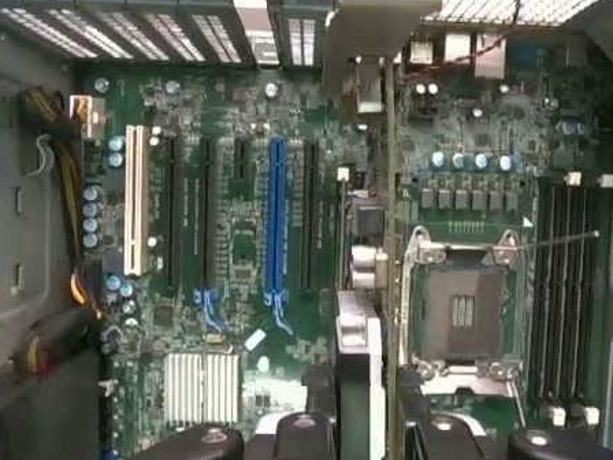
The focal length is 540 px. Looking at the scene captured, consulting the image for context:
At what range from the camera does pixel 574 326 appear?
1.161ft

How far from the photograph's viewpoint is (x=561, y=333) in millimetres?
354

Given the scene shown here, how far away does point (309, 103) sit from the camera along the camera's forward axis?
1.150 ft

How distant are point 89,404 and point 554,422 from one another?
29.5cm

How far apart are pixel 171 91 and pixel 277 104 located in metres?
0.069

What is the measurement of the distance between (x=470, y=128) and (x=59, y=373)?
0.927 feet

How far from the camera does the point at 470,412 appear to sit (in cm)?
35.8

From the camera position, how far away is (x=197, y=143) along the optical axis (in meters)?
0.352

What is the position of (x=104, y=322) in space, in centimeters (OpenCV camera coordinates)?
(-13.0, 5.9, 35.4)

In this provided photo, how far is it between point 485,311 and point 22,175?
287mm

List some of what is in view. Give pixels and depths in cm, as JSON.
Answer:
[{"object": "motherboard", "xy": [442, 177], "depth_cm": 35.1}]

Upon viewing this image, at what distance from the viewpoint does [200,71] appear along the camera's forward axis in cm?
34.9

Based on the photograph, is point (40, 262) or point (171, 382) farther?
point (171, 382)

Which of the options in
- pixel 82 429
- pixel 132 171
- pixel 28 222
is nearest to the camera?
pixel 28 222

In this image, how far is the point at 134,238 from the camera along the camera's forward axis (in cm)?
34.9

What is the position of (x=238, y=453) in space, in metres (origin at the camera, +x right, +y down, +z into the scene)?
(-0.012, 0.041, 0.099)

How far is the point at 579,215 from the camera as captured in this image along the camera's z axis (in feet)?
1.151

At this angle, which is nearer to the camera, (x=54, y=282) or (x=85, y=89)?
(x=54, y=282)
